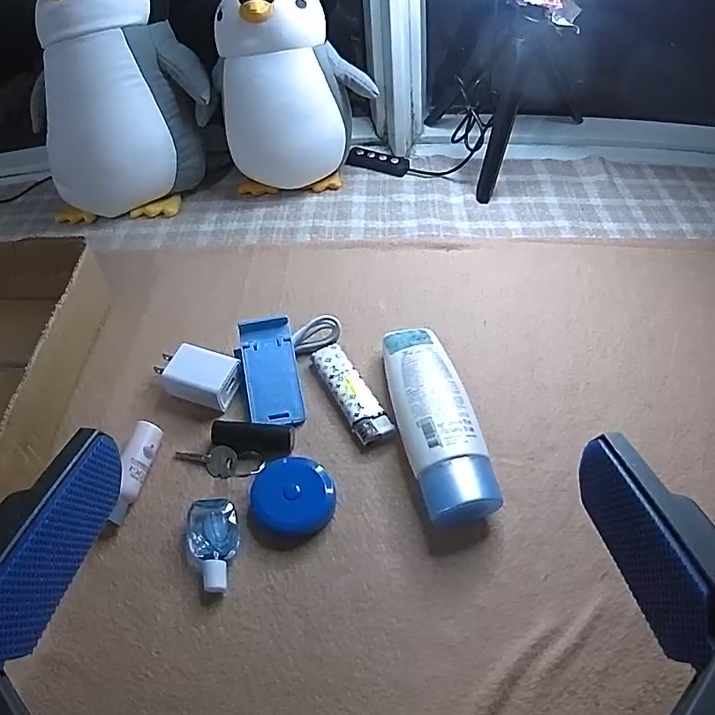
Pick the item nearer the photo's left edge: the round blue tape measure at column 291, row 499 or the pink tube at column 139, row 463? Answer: the pink tube
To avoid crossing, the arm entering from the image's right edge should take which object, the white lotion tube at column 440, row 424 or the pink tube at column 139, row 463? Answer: the white lotion tube
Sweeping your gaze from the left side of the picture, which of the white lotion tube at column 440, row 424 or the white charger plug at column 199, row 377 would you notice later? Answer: the white lotion tube
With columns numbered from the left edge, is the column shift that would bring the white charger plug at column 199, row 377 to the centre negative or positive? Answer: positive
